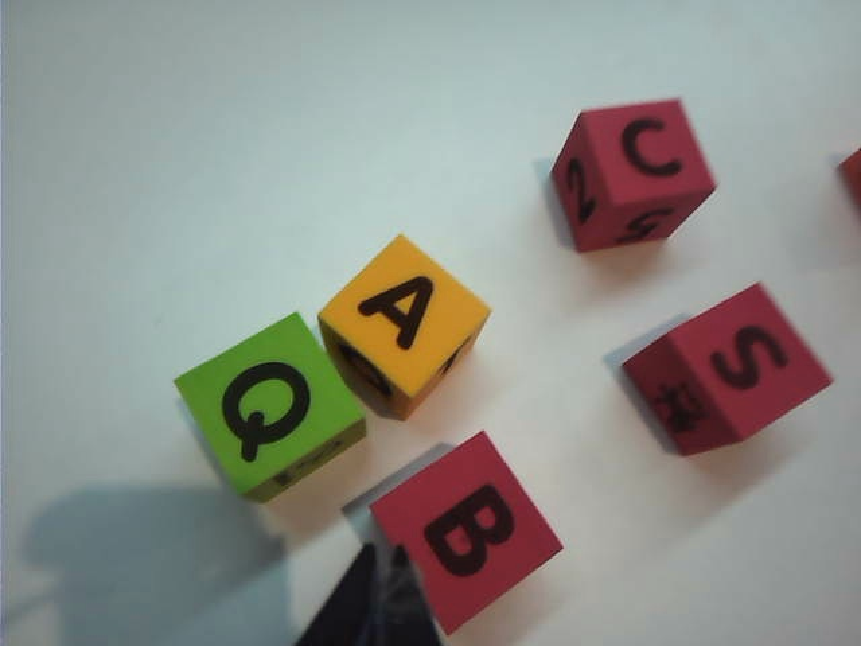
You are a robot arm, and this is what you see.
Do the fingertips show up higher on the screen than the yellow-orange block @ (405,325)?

No.

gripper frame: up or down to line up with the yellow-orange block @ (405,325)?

It's down.

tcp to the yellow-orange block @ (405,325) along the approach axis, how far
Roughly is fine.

Something like 14 centimetres.

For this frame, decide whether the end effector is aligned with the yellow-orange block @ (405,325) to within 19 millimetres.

No

